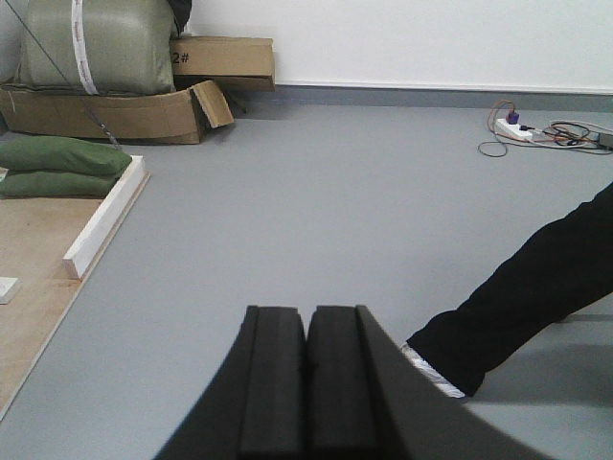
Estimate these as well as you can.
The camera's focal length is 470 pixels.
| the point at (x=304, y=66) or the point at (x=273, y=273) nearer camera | the point at (x=273, y=273) |
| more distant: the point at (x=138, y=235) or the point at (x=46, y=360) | the point at (x=138, y=235) |
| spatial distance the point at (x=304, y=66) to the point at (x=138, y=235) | 1.4 m |
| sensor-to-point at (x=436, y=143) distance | 2.3 m |
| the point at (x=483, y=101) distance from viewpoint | 2.6 m |
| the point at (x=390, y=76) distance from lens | 2.6 m |
